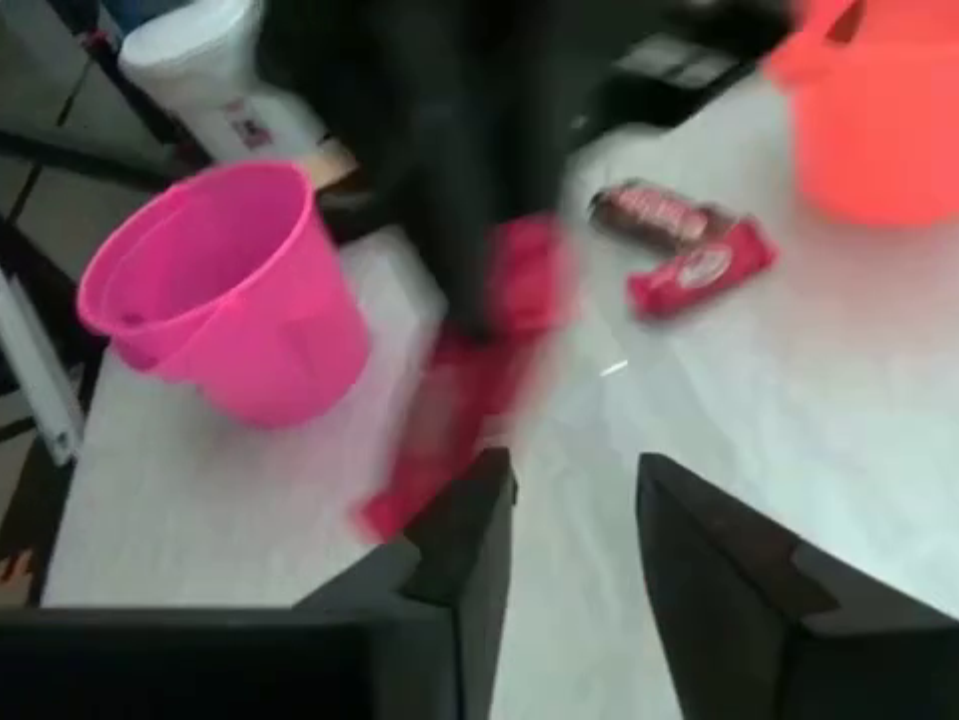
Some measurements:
[request] Width across the pink bucket @ (x=188, y=273), please. (Unit: cm) Round it.
[reply] Roughly 13 centimeters.
[request] Please tell me the depth of the pink bucket @ (x=188, y=273) as seen from the camera. (Unit: cm) Round it.
[reply] I'd estimate 43 centimeters.
